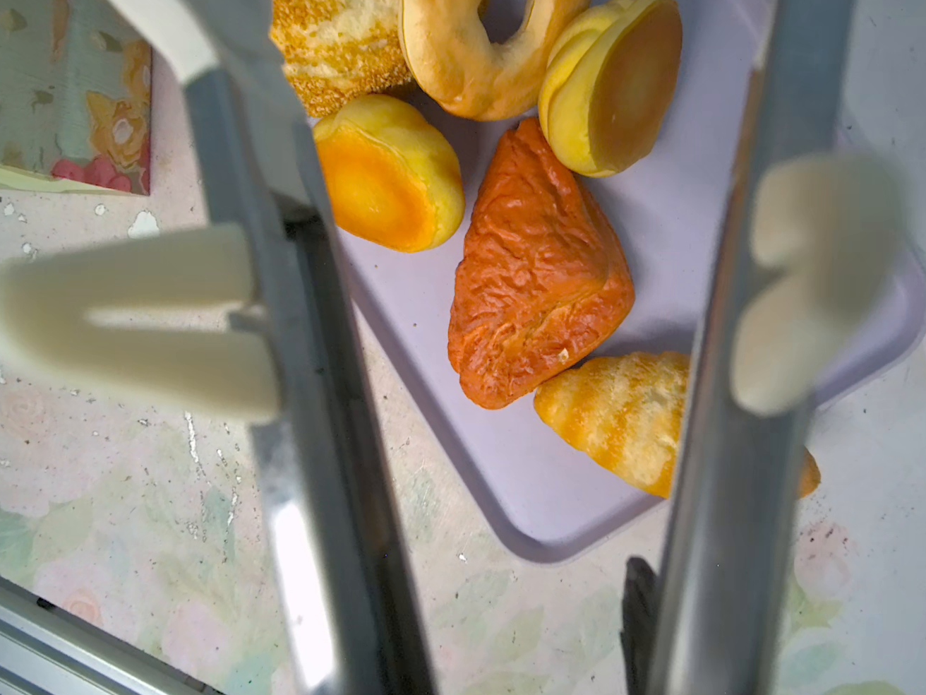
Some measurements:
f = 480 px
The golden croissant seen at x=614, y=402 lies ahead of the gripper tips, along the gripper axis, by 13.4 centimeters.
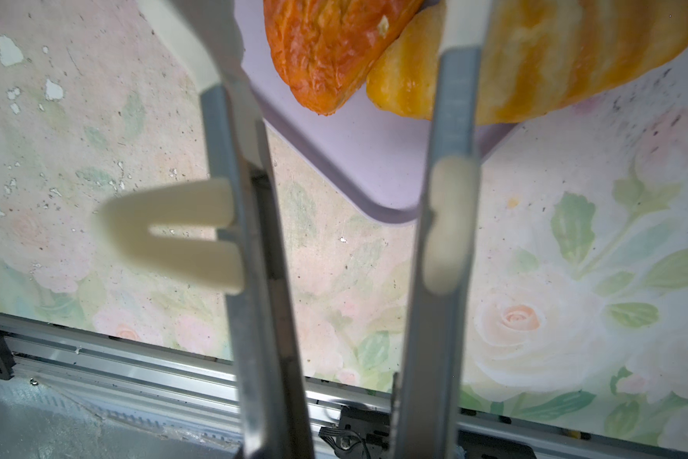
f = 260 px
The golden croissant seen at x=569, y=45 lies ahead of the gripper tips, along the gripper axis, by 6.5 centimeters.
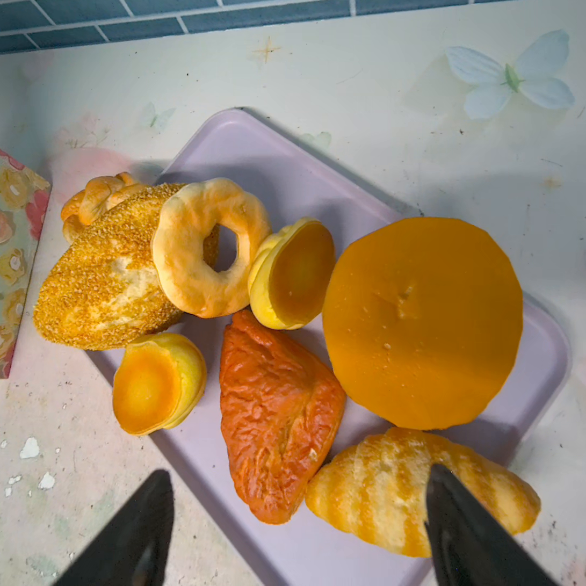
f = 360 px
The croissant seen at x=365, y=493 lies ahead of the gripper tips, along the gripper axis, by 8.6 centimeters.
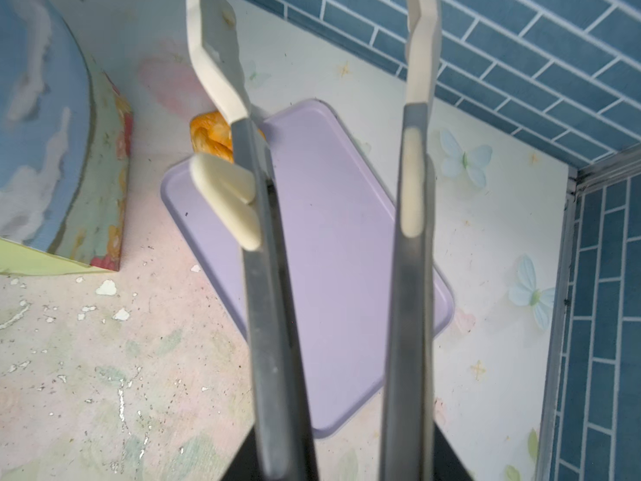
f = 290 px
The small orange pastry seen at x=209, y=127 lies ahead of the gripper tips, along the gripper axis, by 31.5 centimeters.
